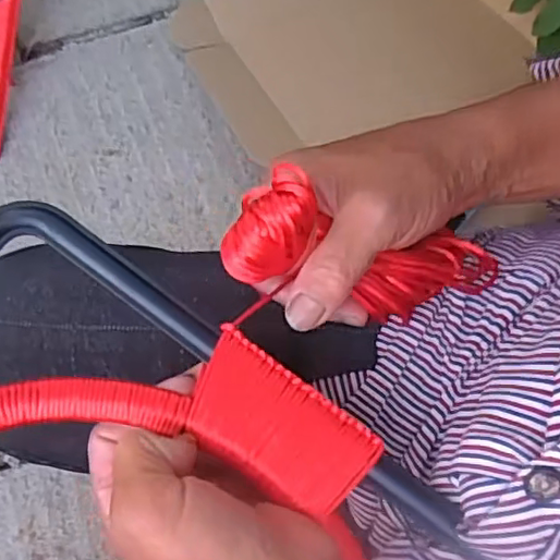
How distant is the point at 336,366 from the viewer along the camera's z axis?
35.0 cm

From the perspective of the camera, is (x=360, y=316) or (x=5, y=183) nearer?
(x=360, y=316)

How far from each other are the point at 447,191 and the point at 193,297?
14.3 centimetres

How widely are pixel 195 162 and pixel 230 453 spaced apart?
596 millimetres

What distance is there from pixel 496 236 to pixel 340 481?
0.18 meters

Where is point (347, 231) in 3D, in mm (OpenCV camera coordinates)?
(27, -19, 289)

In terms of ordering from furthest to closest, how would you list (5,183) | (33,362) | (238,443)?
(5,183), (33,362), (238,443)

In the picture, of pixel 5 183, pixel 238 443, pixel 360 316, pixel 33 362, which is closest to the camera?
pixel 238 443

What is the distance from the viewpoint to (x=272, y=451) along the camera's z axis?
281 mm

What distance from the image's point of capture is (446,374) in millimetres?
340

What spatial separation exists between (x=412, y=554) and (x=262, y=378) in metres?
0.11

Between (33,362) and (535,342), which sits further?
(33,362)

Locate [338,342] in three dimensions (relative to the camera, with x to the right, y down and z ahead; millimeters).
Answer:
(29, 34, 351)

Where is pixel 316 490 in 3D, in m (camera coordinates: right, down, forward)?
(0.015, 0.091, 0.277)

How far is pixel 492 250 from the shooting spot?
14.87 inches

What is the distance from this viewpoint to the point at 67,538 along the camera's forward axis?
656 millimetres

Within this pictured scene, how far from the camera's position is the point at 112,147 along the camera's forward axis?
819 millimetres

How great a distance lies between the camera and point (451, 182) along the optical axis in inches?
12.37

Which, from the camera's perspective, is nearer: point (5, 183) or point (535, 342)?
point (535, 342)

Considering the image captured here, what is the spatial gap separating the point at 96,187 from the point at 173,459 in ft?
2.00

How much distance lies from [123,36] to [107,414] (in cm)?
72.0

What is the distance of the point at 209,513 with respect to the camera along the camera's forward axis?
22.6 centimetres

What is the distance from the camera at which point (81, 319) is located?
0.37 meters
